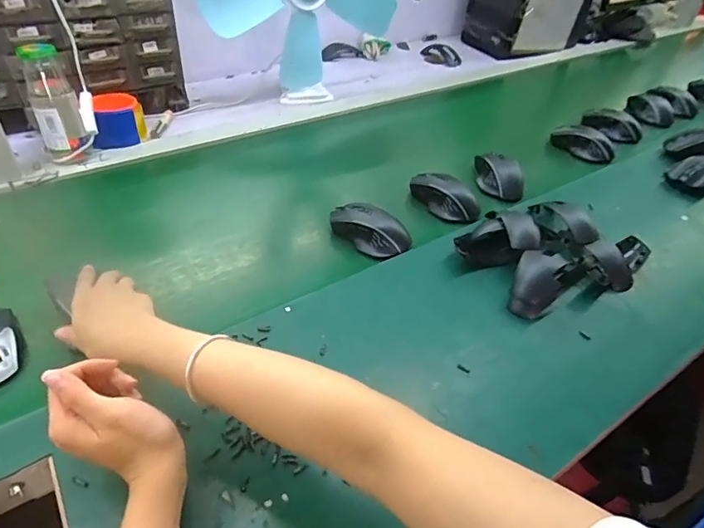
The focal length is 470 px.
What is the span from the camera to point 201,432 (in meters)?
0.418

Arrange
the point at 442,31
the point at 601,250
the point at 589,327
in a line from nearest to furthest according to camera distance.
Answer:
the point at 589,327
the point at 601,250
the point at 442,31

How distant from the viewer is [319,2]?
84.2 centimetres

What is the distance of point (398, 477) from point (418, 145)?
0.806 m

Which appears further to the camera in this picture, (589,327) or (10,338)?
(589,327)

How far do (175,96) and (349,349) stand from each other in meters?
0.663

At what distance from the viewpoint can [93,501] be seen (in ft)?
1.223

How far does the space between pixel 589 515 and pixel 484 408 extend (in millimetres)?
219

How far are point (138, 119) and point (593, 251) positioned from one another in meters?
0.734

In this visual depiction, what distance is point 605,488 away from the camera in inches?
27.03

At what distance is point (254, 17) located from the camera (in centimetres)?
80.4

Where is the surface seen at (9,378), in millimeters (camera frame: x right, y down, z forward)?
(-338, 113, 455)

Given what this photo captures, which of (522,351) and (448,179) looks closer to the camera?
(522,351)

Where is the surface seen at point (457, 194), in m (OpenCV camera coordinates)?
(0.155, -0.102, 0.692)

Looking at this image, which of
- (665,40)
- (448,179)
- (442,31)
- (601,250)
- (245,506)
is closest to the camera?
(245,506)

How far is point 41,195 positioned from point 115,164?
0.383ft

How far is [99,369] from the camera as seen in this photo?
0.359 metres

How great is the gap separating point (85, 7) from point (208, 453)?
70.0cm

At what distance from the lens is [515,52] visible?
4.373ft

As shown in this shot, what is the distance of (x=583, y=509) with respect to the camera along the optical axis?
25.2 cm

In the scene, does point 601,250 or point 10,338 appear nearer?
point 10,338

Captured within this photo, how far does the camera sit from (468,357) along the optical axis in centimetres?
50.6

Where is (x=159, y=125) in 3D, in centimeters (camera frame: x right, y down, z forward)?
(-34.4, -24.7, 83.1)
